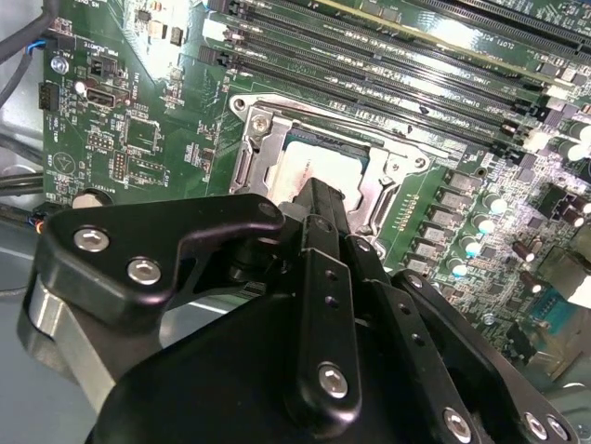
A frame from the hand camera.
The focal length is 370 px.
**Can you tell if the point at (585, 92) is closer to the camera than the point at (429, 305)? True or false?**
False

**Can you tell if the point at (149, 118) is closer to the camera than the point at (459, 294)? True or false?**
True

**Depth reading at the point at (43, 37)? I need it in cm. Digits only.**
15.8

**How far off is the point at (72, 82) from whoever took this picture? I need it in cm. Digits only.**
18.1

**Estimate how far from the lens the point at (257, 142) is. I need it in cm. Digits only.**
18.6

